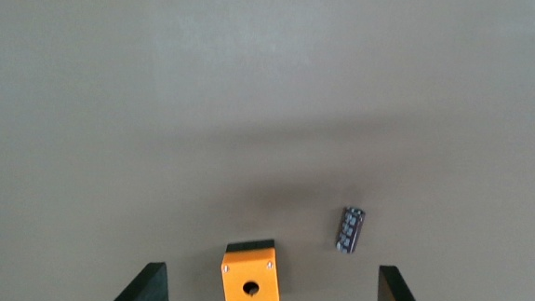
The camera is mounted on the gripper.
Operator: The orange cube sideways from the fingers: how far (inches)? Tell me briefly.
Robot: From here, 2.1 inches left.
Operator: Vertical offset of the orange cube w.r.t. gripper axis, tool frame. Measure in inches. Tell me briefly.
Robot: Just 6.2 inches down.
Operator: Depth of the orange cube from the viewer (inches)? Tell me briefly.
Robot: 19.1 inches or so.
